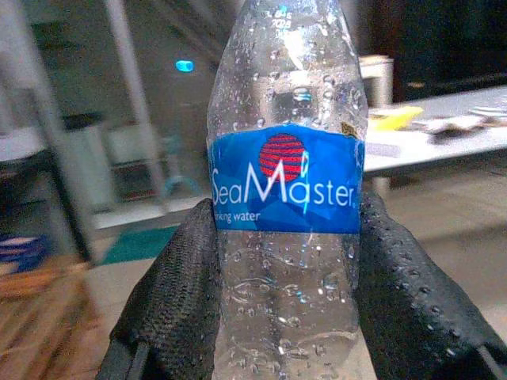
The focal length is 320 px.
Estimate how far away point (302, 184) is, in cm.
7.6
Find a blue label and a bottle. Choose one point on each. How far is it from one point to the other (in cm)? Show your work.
Blue label: at (286, 178), depth ≈ 7.6 cm
Bottle: at (287, 111), depth ≈ 7.9 cm
Difference in the image plane ≈ 1.7 cm
Depth difference = 7.9 − 7.6 = 0.3 cm
Total distance = √(difference in the image plane² + depth difference²) = √(1.7² + 0.3²) = 1.7 cm
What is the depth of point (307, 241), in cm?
7.6
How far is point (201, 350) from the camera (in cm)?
6.4
